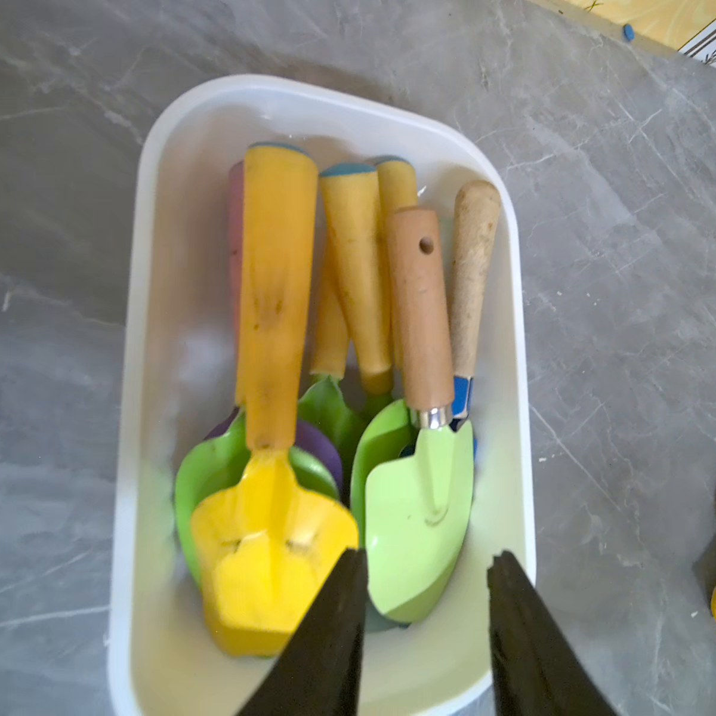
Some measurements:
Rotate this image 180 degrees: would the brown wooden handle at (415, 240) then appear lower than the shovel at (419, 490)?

Yes

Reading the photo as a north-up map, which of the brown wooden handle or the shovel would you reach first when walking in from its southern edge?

The shovel

